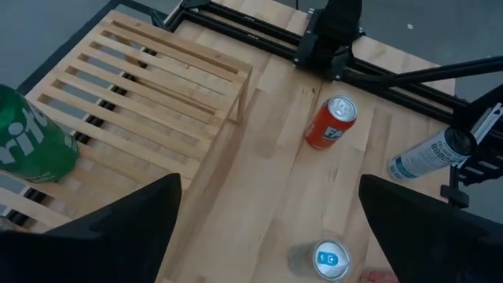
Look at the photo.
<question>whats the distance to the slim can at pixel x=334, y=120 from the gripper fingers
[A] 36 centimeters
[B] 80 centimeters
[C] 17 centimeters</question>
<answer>[A] 36 centimeters</answer>
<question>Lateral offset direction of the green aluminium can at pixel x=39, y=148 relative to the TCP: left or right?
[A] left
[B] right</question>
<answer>[A] left</answer>
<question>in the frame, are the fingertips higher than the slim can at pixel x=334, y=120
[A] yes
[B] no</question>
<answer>[B] no</answer>
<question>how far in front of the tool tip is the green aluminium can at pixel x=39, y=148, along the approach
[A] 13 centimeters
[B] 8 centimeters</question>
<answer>[A] 13 centimeters</answer>
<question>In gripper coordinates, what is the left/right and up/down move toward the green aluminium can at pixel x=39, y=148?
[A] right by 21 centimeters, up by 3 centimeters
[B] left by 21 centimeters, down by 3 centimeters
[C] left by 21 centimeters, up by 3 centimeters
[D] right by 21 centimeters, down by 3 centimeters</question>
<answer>[B] left by 21 centimeters, down by 3 centimeters</answer>
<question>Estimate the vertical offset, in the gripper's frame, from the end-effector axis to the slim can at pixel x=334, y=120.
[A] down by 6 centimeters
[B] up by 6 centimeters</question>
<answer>[A] down by 6 centimeters</answer>
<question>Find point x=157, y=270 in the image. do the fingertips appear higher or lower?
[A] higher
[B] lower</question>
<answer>[A] higher</answer>
